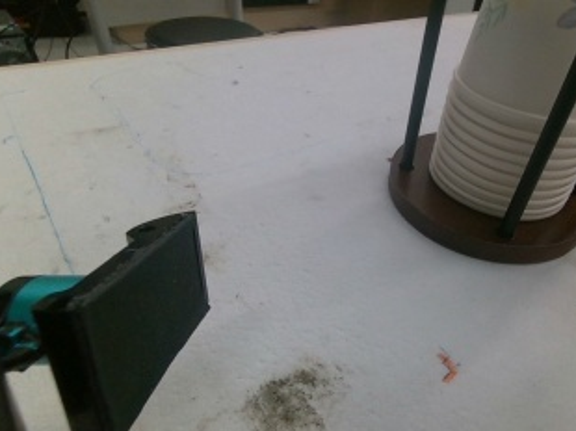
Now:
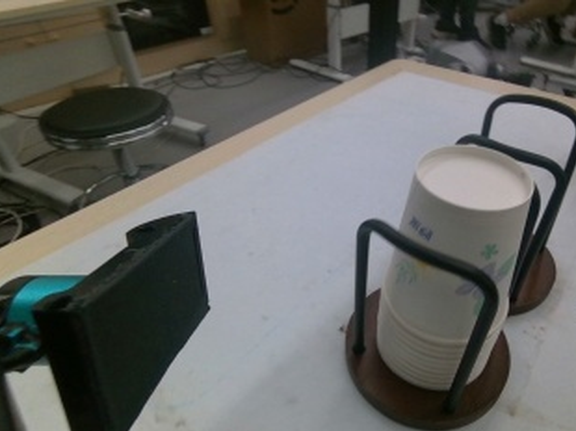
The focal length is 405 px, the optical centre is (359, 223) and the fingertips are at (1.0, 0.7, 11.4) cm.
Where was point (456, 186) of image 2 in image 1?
out of view
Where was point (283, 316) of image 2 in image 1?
[327, 138]
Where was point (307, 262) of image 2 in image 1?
[365, 108]
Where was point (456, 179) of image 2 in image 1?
out of view
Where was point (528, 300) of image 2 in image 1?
out of view
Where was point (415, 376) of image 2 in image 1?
[467, 186]
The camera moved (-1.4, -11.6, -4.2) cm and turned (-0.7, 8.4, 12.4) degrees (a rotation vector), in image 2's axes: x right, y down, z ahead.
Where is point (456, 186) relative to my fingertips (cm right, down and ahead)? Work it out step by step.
Same point in image 1: out of view, so can't triangulate
Depth ≈ 18.1 cm
Right of the camera = (x - centre x) · depth / focal length = (456 - 359) · 18.1 / 405 = 4.3 cm
Down from the camera = (y - centre y) · depth / focal length = (186 - 223) · 18.1 / 405 = -1.7 cm
Offset = (right, down, depth) - fingertips = (4.3, -1.7, 18.1) - (1.0, 0.7, 11.4) = (3.3, -2.4, 6.7) cm
Is that point where the fingertips would close? no
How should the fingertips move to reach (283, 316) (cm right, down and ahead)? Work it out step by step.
Same point in image 1: (327, 138)
Lens distortion: small
Without the rotation = (327, 138) rotated by (0.7, -8.4, -12.4) degrees = (248, 146)
Disparity in y = 146 - 316 = -170 px
Pixels from centre = 146 - 223 = -77 px
Depth = (focal length · move down - pixels from centre · move ahead) / disparity = (405 · (-11.6) - (-77) · (-4.2)) / (-170) = (-4698 - 323.4) / (-170) = -5021.4 / (-170) = 29.5 cm
Right of the camera = (x - centre x) · depth / focal length = (283 - 359) · 29.5 / 405 = -5.5 cm
Down from the camera = (y - centre y) · depth / focal length = (316 - 223) · 29.5 / 405 = 6.8 cm
Offset = (right, down, depth) - fingertips = (-5.5, 6.8, 29.5) - (1.0, 0.7, 11.4) = (-6.5, 6.1, 18.1) cm
Is that point where the fingertips would close? no
